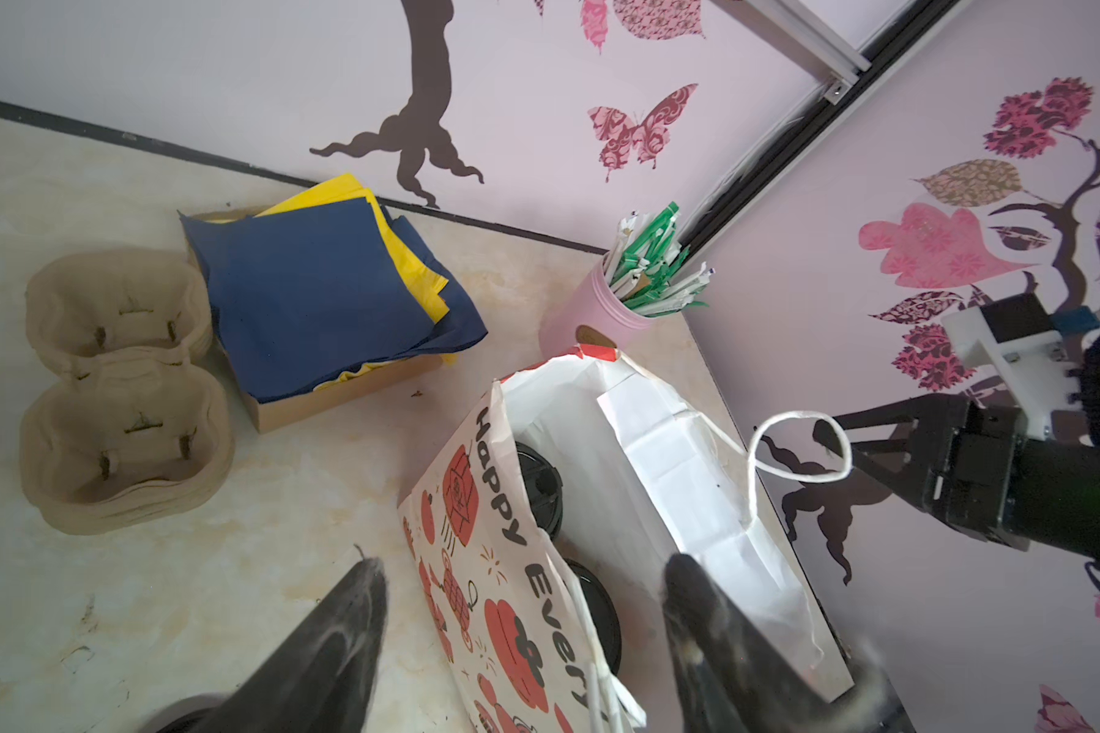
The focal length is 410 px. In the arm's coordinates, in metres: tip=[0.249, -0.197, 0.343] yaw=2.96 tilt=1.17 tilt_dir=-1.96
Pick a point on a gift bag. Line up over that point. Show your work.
Gift bag: at (651, 499)
Spot straight below the gripper: (335, 662)
Offset right in the image ≈ 0.160 m
Offset up in the image ≈ 0.077 m
Image right, in the arm's axes = (cos(yaw), sin(yaw)) = (cos(2.96), sin(2.96)) = (-0.984, 0.181)
Image up, in the arm's axes = (-sin(yaw), cos(yaw)) = (-0.181, -0.984)
Move = offset right · image right + offset up · image up = 0.160 · (-0.984, 0.181) + 0.077 · (-0.181, -0.984) = (-0.171, -0.047) m
Goal = tip + move = (0.249, -0.197) + (-0.171, -0.047) = (0.078, -0.244) m
Distance to move = √((-0.171)² + (-0.047)²) = 0.177 m
Lined up to begin with (within 0.02 m)? 0.177 ≥ 0.02, so no
